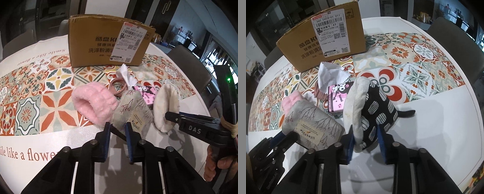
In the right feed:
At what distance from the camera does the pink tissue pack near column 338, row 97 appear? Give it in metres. About 0.152 metres.
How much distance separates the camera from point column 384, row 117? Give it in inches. I'd estimate 4.9 inches.
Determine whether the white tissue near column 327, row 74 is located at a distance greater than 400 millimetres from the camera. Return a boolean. False
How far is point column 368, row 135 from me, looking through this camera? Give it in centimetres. I'd estimate 11.0 centimetres.
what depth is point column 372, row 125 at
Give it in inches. It's about 4.4 inches away.
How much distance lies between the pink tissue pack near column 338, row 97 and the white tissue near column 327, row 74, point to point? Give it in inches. About 2.4 inches apart.
